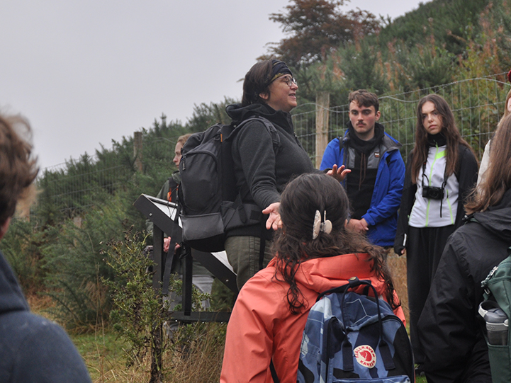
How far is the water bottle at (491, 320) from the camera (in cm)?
203.3
